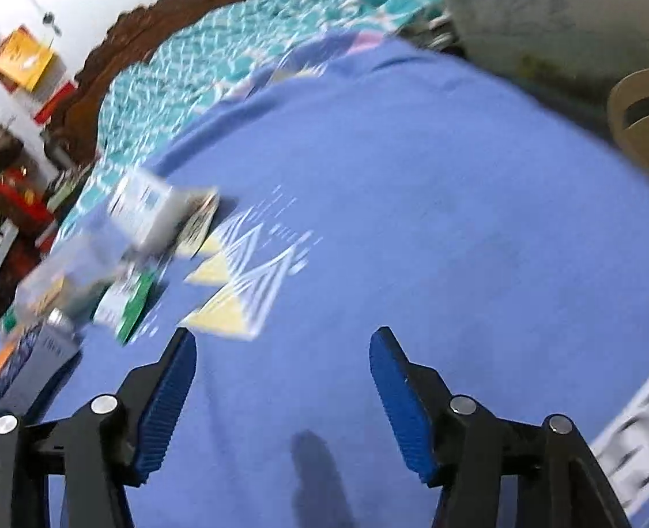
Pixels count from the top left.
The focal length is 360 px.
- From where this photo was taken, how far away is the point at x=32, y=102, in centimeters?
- 152.7 centimeters
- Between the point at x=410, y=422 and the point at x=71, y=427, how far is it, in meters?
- 0.080 meters
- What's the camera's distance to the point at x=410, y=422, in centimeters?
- 8.1 centimeters
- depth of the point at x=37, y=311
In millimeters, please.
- 292 millimeters
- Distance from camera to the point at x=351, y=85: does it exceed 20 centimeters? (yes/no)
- Yes
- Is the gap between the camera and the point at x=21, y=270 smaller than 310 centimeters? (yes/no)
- Yes
